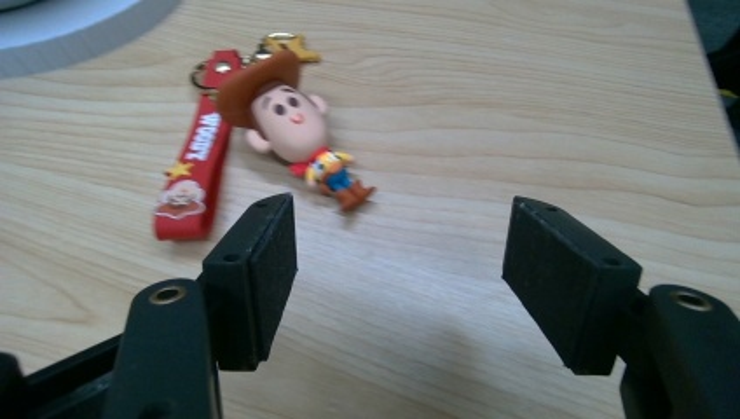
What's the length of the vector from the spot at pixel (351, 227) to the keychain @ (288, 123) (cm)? about 4.6 centimeters
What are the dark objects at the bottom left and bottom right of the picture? The gripper's jaws
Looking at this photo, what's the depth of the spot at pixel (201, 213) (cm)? about 13.3 centimeters
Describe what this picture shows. A cowboy figure keychain with a red strap lies on a light wood-grain surface, in front of the two black jaws of a gripper.
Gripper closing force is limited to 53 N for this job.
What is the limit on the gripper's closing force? 53 N
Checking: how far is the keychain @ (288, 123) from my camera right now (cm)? about 14.4 centimeters
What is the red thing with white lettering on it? A keychain strap
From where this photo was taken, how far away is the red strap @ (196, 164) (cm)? about 14.8 centimeters
